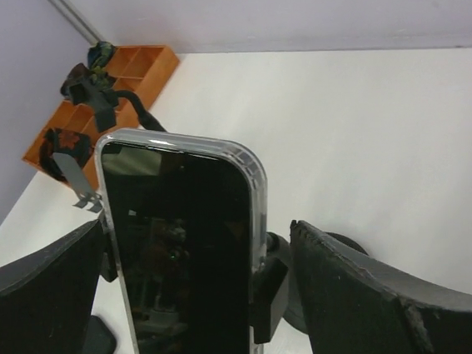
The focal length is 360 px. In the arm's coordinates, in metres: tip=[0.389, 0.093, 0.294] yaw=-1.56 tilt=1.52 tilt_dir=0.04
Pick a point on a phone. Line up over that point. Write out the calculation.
Phone: at (182, 181)
Going straight down, the gripper lands at: (195, 227)
Offset right in the picture ≈ 0.013 m, ignoring height (the point only appears left of the landing spot because of the viewpoint)
Offset up in the picture ≈ 0.000 m
Picture right, in the arm's axes = (cos(yaw), sin(yaw)) = (cos(-1.56), sin(-1.56)) = (0.011, -1.000)
Picture up, in the arm's axes = (-sin(yaw), cos(yaw)) = (1.000, 0.011)
Move = offset right * picture right + offset up * picture up = 0.013 * (0.011, -1.000) + 0.000 * (1.000, 0.011) = (0.000, -0.013) m
Goal = tip + move = (0.389, 0.093) + (0.000, -0.013) = (0.389, 0.080) m
Length of the move = sqrt(0.000^2 + (-0.013)^2) = 0.013 m
Lined up before the move (within 0.02 m)? 0.013 < 0.02, so yes
